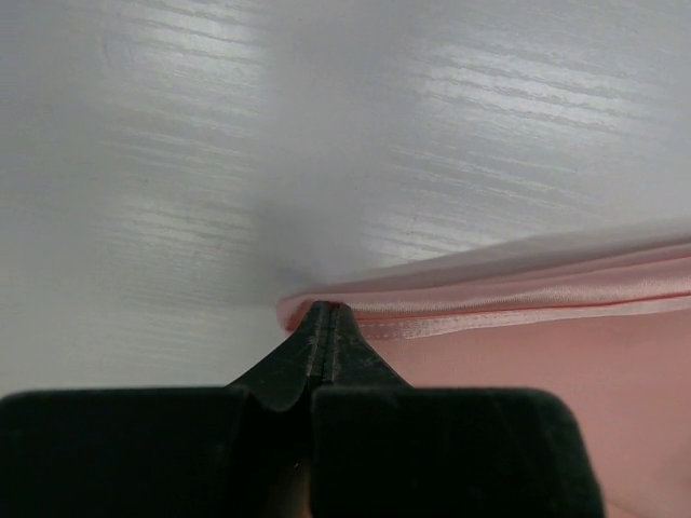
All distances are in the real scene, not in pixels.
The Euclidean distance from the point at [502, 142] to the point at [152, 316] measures 0.136 meters.
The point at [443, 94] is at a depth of 0.127 meters.
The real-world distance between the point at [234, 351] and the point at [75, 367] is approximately 0.061 meters.
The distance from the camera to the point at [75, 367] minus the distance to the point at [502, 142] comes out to 0.025 meters.
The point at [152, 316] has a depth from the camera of 0.153 meters.
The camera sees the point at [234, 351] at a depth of 0.163 meters.
